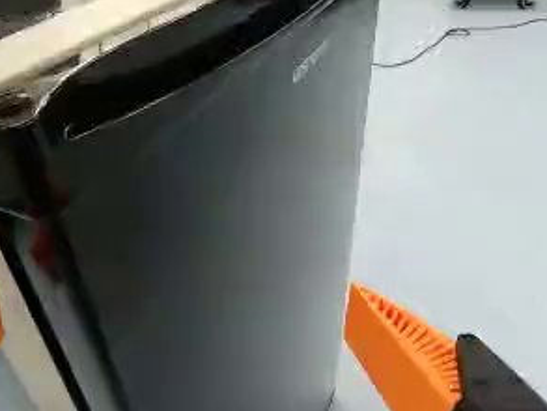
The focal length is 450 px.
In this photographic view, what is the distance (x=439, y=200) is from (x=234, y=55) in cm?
132.8

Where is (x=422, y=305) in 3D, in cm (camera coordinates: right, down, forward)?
(33.0, 22.7, 112.1)

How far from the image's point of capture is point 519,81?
2173mm

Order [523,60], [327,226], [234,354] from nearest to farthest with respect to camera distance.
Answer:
[234,354] → [327,226] → [523,60]

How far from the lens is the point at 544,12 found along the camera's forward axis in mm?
2970

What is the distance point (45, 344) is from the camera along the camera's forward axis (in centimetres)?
18.7

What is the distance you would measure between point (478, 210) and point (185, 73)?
1.372 metres

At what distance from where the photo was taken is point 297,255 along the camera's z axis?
0.413 metres

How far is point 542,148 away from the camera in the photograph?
67.06 inches

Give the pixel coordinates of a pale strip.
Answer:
[10, 312]

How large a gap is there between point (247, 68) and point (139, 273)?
116mm

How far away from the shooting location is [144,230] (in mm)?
179

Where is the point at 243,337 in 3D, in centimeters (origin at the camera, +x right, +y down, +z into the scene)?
(-2.2, 9.5, 32.6)

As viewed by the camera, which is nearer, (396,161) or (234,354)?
(234,354)

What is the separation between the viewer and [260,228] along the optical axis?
30.5 centimetres

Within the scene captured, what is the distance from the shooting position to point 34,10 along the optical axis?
8.75 inches

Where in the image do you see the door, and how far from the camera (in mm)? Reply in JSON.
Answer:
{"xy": [215, 213], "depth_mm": 235}

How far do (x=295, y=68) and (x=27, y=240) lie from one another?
0.677 ft
